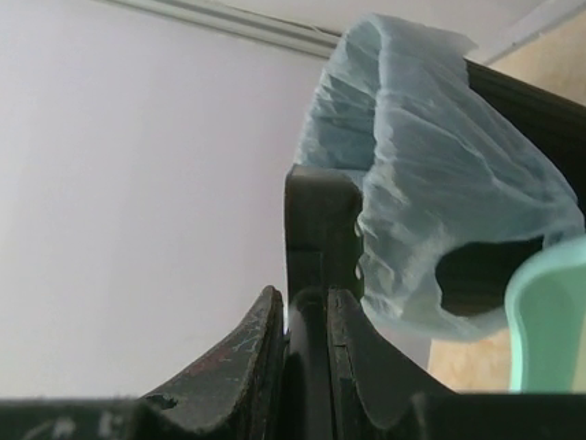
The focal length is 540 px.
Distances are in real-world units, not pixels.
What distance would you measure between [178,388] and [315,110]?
1.487ft

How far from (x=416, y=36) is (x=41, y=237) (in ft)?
1.848

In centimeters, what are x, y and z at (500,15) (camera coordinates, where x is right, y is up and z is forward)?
(26.8, 26.3, 67.4)

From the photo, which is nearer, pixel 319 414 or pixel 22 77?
pixel 319 414

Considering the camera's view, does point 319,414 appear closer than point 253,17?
Yes

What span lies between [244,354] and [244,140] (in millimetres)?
703

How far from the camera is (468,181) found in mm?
307

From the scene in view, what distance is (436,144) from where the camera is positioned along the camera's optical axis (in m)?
0.306

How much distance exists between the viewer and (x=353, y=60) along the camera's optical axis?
0.463 metres

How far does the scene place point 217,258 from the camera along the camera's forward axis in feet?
2.507

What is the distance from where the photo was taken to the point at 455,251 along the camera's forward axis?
1.027 feet

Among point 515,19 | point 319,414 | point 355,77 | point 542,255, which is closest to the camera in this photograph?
point 319,414

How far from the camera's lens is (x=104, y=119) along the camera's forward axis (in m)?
0.740

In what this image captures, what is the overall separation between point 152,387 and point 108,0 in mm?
526

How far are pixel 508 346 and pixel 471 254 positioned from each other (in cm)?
32.5

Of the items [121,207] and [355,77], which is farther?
[121,207]

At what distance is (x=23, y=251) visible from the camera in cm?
70.9

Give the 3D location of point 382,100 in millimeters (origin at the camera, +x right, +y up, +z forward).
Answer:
(54, 71, 319)

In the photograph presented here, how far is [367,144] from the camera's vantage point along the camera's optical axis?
20.33 inches

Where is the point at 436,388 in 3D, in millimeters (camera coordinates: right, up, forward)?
(21, -25, 78)

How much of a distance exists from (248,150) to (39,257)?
0.312m

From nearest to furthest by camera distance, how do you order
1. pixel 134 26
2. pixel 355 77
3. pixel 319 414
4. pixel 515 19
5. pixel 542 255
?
1. pixel 319 414
2. pixel 542 255
3. pixel 355 77
4. pixel 515 19
5. pixel 134 26

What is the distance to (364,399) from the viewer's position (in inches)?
2.85
